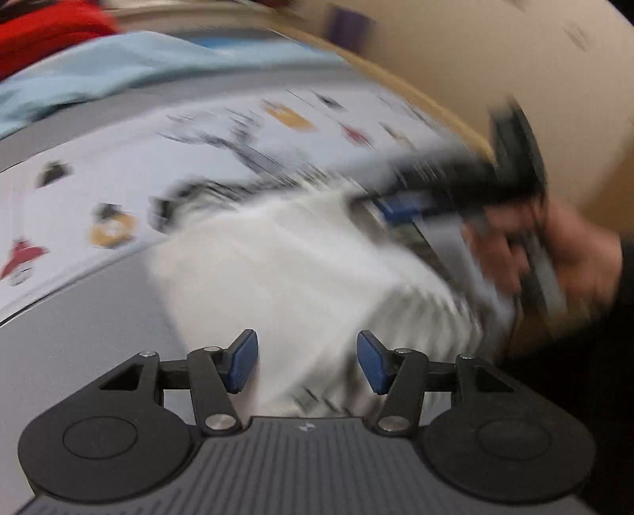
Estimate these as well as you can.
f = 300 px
<question>Report the depth value at the surface at x=255, y=91.</question>
<answer>58.1 centimeters</answer>
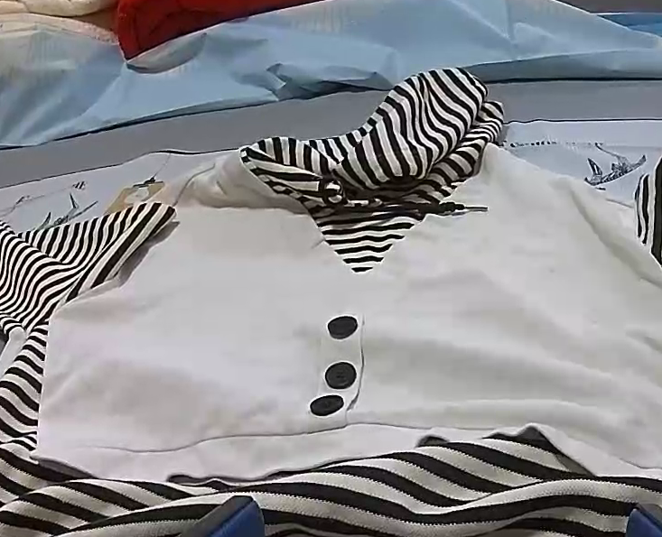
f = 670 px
<question>Report the depth value at the surface at x=480, y=249.</question>
<answer>54.6 centimeters</answer>
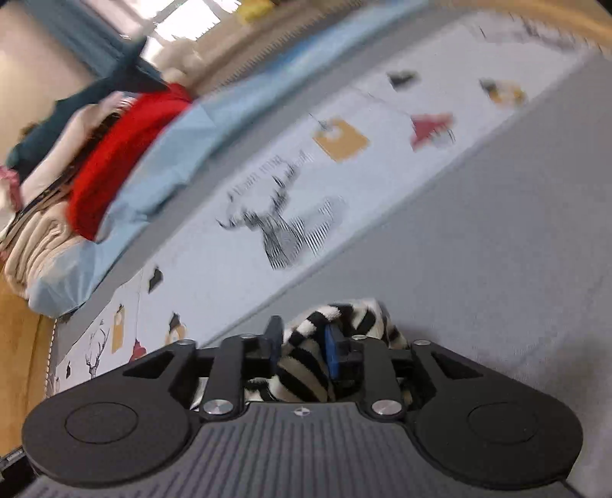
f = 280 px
<question>Report the depth value at the surface at x=317, y=49.</question>
<answer>67.0 centimeters</answer>
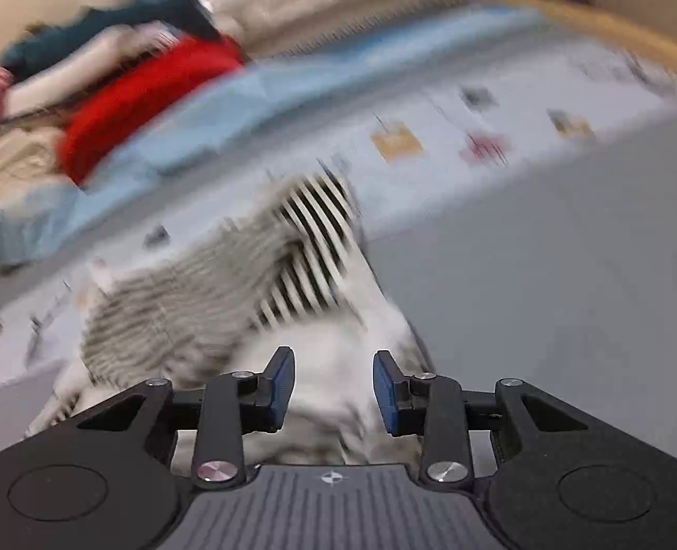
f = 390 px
<question>Report the depth value at the surface at x=160, y=288.</question>
<answer>47.0 centimeters</answer>
